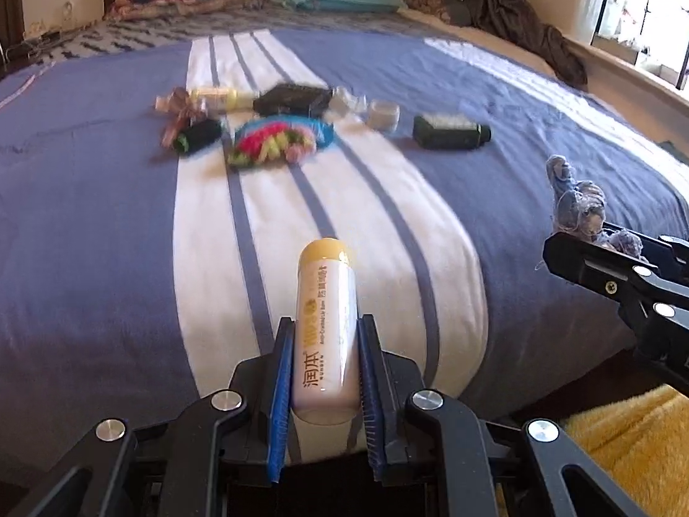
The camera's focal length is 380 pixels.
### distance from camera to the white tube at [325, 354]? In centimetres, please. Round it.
roughly 10 cm

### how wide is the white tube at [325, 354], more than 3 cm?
nope

